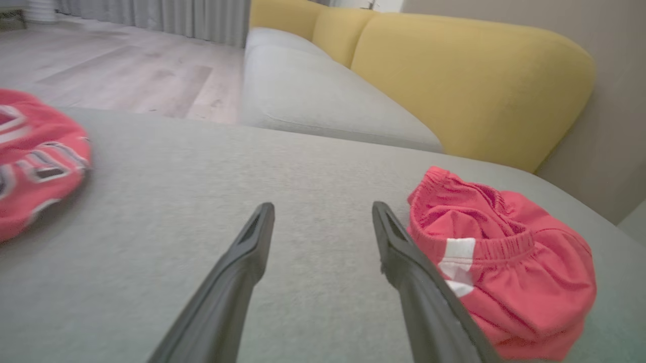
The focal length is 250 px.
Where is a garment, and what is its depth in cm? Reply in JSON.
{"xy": [510, 257], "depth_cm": 16.9}
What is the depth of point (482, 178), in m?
0.42
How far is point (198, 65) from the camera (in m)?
1.98
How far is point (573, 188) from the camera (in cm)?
69.4
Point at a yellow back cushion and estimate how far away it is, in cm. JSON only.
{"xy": [492, 79], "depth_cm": 64.1}
